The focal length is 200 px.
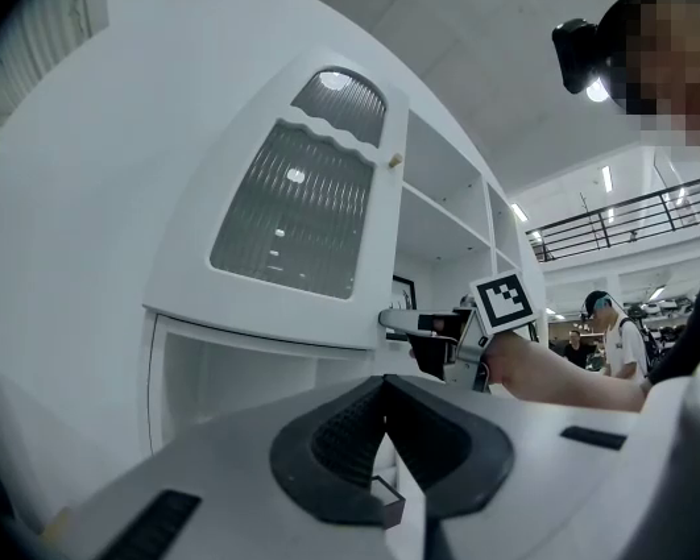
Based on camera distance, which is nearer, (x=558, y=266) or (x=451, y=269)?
(x=451, y=269)

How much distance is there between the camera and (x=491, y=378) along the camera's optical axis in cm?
18.9

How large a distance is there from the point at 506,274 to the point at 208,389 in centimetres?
56.8

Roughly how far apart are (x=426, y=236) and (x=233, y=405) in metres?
0.647

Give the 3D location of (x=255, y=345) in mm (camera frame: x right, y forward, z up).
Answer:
(-112, 222, -77)

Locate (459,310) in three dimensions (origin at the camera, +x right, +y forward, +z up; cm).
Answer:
(13.0, 21.5, -3.8)

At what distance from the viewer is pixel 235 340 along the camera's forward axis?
21.4 centimetres

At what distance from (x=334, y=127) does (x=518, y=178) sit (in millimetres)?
6072

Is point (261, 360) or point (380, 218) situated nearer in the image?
point (380, 218)

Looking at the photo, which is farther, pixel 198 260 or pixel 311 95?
pixel 311 95

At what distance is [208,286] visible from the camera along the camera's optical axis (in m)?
0.200

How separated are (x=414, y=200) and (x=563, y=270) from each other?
4.619m

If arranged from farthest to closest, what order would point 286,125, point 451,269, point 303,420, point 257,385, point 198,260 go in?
point 451,269
point 257,385
point 286,125
point 198,260
point 303,420

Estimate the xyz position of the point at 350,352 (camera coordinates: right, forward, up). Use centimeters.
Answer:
(-0.1, 27.2, -10.2)

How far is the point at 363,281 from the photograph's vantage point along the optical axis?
0.915ft

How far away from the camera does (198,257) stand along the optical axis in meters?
0.198

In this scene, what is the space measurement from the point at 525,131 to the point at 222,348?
19.579 feet

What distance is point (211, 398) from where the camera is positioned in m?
0.359

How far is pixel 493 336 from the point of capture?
18.2 cm

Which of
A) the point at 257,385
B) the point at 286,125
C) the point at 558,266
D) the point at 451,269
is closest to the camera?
the point at 286,125

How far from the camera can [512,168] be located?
11.947ft

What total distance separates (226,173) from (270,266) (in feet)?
0.447

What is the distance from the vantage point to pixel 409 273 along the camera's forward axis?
0.644 metres
